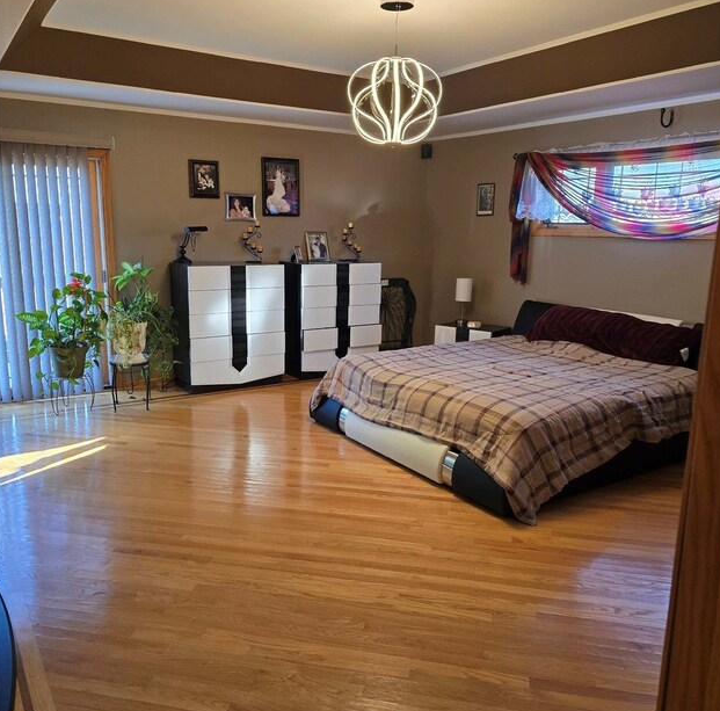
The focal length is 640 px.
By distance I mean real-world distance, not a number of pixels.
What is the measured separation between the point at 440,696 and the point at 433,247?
5.35 meters

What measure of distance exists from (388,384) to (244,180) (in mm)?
2766

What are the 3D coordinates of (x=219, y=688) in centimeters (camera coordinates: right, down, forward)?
(-44, 105, 202)

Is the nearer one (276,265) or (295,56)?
(295,56)

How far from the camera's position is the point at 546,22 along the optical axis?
388cm

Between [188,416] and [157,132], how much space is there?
239 cm

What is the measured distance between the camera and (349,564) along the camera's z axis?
276cm

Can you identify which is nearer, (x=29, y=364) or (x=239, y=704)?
(x=239, y=704)

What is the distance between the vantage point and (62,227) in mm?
4963

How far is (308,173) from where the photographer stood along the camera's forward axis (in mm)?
6101

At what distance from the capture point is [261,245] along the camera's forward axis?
5947 millimetres

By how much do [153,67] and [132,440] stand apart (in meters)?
2.58

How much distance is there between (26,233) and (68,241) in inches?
12.0

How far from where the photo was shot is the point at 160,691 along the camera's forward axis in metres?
2.00

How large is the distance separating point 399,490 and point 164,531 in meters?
1.27

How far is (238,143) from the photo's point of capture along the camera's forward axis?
18.6 ft

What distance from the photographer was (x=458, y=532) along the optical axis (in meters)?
3.06

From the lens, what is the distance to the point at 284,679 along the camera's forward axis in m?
2.07

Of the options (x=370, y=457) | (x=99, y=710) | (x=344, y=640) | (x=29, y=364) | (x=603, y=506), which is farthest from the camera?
(x=29, y=364)

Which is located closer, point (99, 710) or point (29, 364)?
point (99, 710)

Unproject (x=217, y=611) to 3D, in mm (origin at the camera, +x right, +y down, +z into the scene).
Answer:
(-537, 966, 2408)

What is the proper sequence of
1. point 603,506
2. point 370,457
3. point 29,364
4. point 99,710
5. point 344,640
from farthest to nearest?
point 29,364 > point 370,457 > point 603,506 > point 344,640 > point 99,710

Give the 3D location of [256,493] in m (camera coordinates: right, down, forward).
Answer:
(-0.56, 0.75, 3.45)
